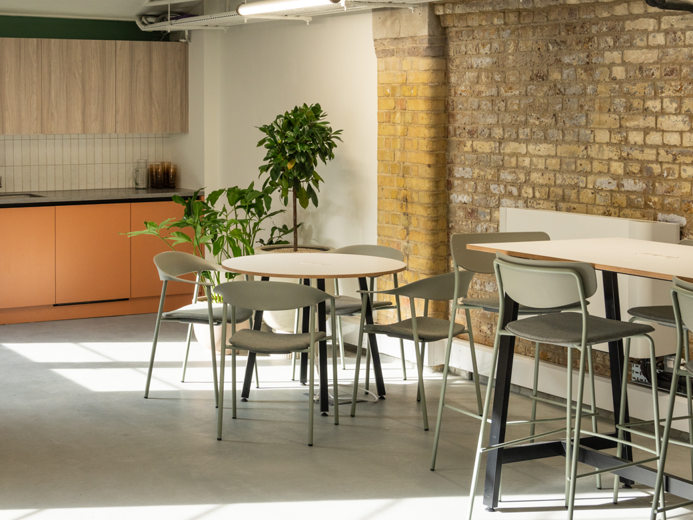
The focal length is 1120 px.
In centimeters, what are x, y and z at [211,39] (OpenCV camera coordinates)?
(-131, -214, 1066)

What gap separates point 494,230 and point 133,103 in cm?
423

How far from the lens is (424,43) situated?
8212 millimetres

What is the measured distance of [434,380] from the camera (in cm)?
792

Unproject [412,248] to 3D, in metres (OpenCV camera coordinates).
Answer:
(0.49, -0.09, 8.52)

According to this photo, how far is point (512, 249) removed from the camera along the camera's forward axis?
5.21 m

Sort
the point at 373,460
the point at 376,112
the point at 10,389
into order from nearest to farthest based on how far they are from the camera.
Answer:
the point at 373,460, the point at 10,389, the point at 376,112

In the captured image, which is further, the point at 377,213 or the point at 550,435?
the point at 377,213

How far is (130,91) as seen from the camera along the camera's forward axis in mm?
10642

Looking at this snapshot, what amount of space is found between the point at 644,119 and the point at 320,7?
2594 millimetres

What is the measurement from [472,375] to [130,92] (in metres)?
4.61

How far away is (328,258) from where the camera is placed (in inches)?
278

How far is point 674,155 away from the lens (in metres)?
6.72

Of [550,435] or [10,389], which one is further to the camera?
[10,389]

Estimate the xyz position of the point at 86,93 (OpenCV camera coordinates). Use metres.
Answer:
(-2.46, -1.58, 10.37)

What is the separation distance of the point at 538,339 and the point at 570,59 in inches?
128

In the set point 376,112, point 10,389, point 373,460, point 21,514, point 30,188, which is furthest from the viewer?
point 30,188

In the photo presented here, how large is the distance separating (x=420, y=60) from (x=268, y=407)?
2.93m

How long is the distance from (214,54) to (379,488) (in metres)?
6.26

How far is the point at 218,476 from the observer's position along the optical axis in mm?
5583

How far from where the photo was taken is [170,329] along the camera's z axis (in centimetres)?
954

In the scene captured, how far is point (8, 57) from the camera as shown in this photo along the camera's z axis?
9.84m

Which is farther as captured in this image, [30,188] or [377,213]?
[30,188]
